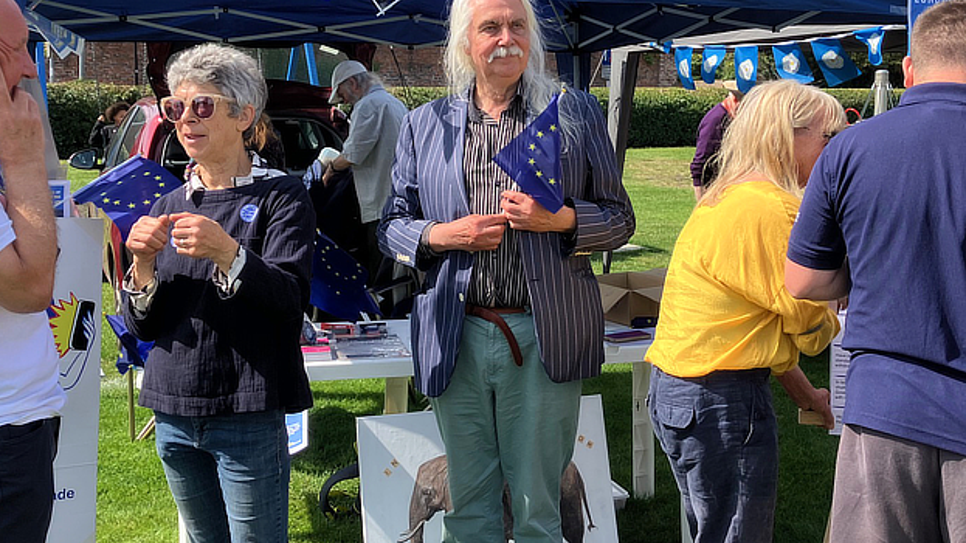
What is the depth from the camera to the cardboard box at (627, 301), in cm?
413.7
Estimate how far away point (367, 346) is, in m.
3.559
